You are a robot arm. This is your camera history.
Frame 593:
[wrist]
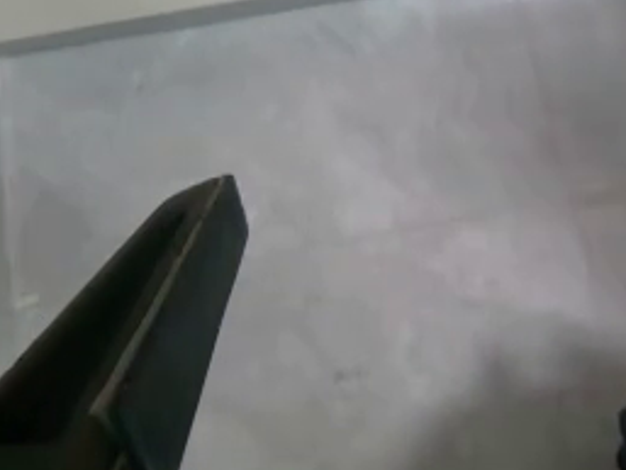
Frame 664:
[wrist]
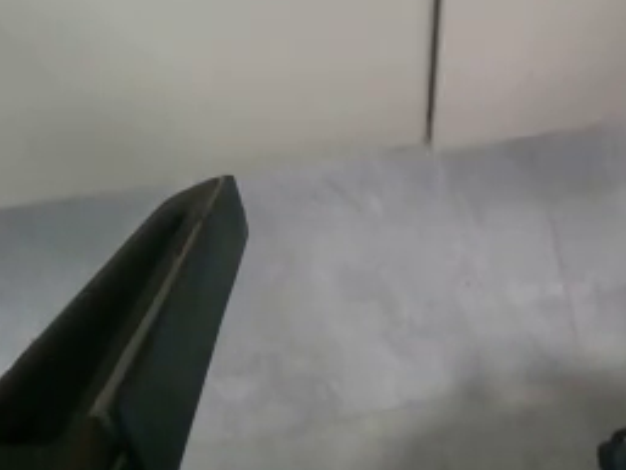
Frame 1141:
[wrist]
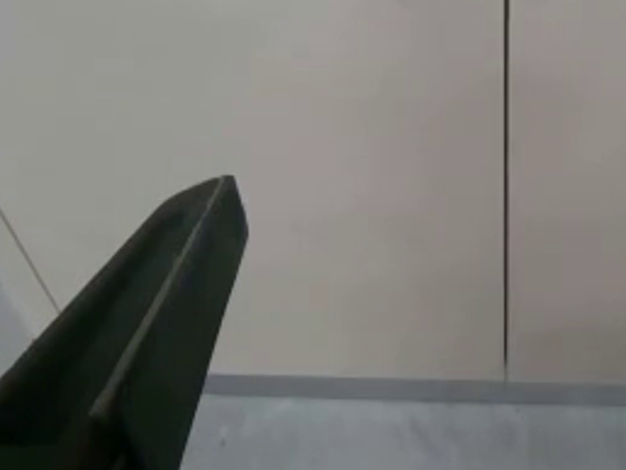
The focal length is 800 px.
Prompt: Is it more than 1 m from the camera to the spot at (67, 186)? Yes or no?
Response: no

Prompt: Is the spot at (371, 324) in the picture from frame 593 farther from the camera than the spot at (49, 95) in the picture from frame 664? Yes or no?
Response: yes

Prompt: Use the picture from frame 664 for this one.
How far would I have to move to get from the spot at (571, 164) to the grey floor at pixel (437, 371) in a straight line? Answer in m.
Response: 0.246

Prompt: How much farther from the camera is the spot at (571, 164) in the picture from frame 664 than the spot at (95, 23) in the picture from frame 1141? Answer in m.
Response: 0.256

